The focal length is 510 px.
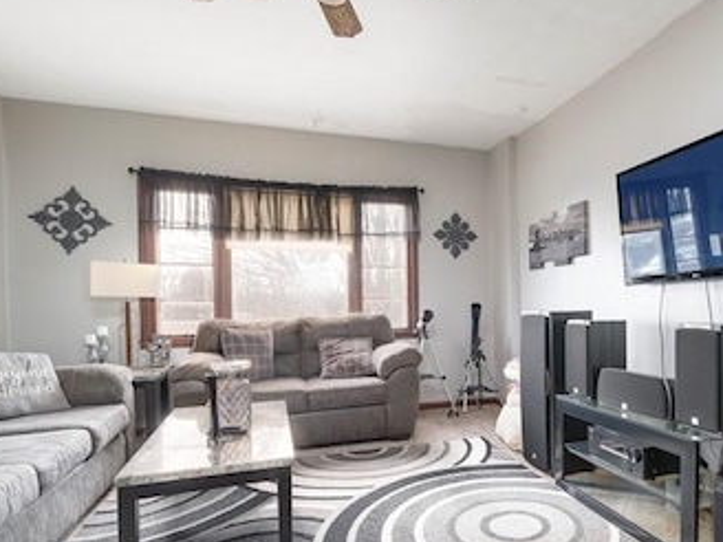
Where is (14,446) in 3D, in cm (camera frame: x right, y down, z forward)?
(-151, 83, 271)

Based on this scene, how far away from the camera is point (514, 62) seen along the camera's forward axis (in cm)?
339

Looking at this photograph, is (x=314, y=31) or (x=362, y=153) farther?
(x=362, y=153)

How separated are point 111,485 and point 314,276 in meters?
2.38

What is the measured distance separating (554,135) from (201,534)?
3.72m

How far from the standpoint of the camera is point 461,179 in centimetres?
528

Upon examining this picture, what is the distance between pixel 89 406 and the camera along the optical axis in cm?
359

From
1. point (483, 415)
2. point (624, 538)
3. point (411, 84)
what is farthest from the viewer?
point (483, 415)

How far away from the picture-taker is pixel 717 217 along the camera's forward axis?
2.23m

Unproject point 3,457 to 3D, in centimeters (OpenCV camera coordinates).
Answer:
(-146, 82, 254)

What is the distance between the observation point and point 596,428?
99.8 inches

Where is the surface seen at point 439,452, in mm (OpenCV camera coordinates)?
(595, 1309, 3512)

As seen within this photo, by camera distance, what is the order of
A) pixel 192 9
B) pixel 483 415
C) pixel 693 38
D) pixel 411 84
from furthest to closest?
pixel 483 415
pixel 411 84
pixel 192 9
pixel 693 38

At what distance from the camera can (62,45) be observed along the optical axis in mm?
3764

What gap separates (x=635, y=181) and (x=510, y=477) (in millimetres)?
1966

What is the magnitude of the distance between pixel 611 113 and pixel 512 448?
8.17ft

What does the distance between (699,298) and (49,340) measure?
15.8 feet

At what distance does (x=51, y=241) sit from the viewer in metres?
4.79

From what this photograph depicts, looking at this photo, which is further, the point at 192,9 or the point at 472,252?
the point at 472,252

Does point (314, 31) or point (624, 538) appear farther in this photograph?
point (314, 31)

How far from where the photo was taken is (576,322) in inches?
108

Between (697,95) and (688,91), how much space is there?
0.08 metres

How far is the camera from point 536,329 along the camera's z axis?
10.1ft
